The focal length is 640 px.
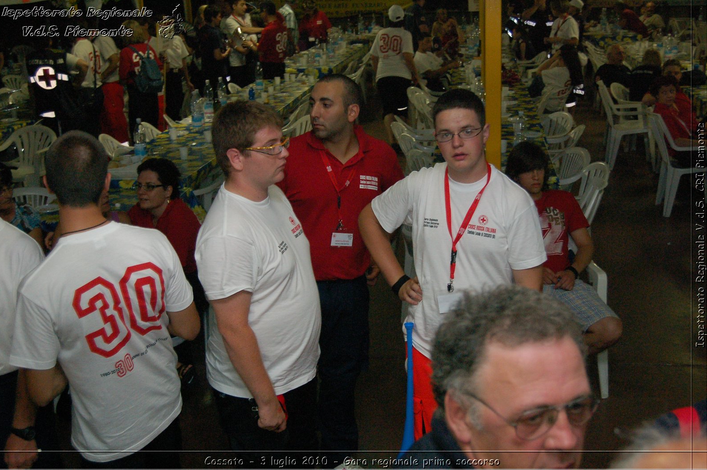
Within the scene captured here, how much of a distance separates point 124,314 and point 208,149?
11.7 ft

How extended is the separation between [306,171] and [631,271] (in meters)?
3.23

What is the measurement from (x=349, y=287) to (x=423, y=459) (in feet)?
5.46

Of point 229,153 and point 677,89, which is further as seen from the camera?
point 677,89

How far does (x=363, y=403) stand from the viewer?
11.2 feet

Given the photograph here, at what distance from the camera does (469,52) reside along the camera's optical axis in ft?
35.3

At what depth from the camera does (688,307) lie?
14.1 ft

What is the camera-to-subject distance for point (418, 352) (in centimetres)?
217

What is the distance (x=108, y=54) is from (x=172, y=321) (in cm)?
618

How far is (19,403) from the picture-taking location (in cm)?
194

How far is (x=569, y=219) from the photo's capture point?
3.36 m

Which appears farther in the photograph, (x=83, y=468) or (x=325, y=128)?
(x=325, y=128)

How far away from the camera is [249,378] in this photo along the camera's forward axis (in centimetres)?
197

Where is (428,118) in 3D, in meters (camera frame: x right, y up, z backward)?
(0.85, 1.32, -7.19)

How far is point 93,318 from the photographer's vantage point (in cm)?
178

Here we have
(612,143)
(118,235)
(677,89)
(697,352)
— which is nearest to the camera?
(118,235)

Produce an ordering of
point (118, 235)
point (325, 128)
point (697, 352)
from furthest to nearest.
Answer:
point (697, 352), point (325, 128), point (118, 235)

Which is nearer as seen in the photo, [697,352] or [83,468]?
[83,468]

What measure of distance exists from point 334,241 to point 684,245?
12.7ft

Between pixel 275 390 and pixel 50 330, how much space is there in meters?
0.75

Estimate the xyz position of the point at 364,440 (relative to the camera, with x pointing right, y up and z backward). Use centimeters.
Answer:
(6, -100, -311)

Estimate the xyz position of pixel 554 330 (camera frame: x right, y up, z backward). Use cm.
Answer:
(35, -17, -110)

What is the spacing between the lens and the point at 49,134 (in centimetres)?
616
